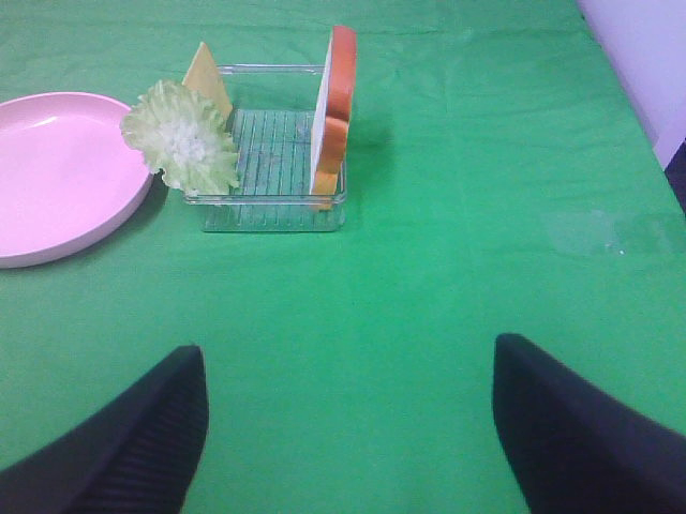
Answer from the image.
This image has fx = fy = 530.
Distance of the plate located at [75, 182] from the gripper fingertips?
44 centimeters
